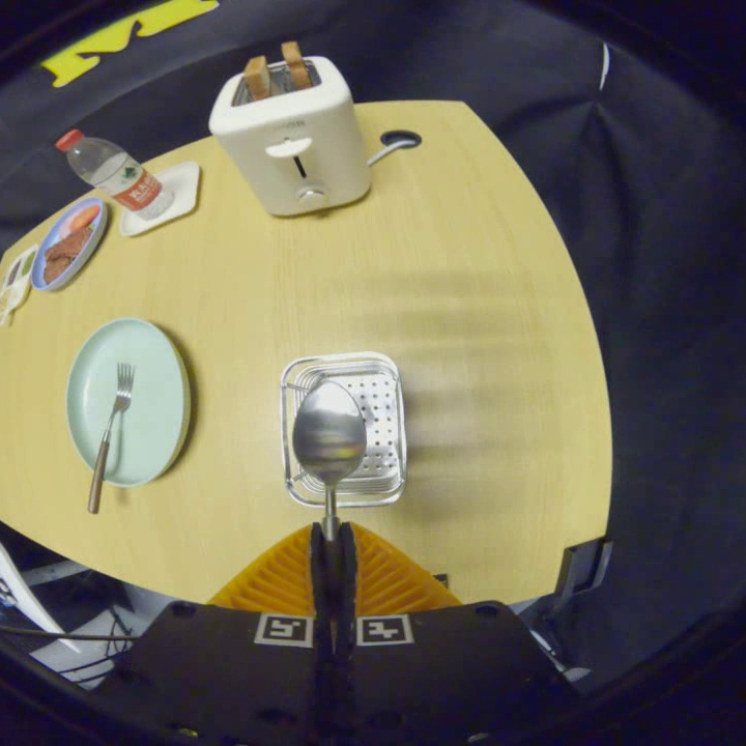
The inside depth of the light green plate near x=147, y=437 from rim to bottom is 0.021 metres.
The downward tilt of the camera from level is 80°.
